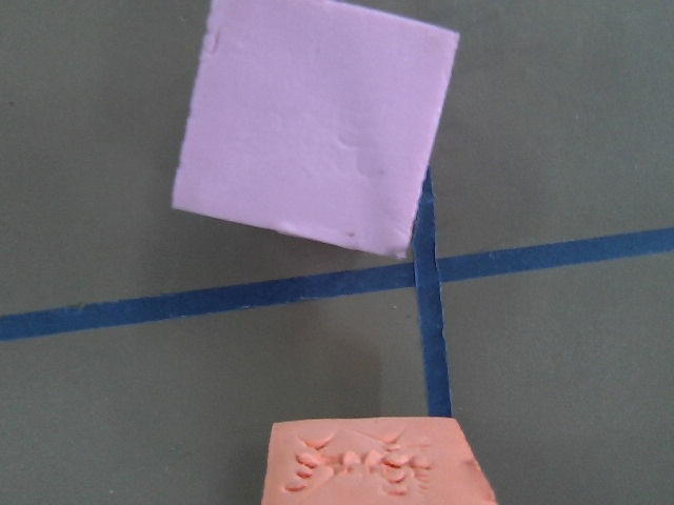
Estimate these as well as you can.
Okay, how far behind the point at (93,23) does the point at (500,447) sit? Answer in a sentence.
Behind the point at (93,23), at a greater camera distance, sits the point at (500,447), by 3.0 centimeters.

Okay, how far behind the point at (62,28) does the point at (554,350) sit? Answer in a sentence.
Behind the point at (62,28), at a greater camera distance, sits the point at (554,350), by 2.7 centimeters.

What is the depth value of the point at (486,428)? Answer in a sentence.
The camera is separated from the point at (486,428) by 20.3 centimeters.

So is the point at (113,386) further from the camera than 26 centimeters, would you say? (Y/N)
N

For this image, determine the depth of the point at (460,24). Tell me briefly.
The point at (460,24) sits 18.3 centimeters from the camera.

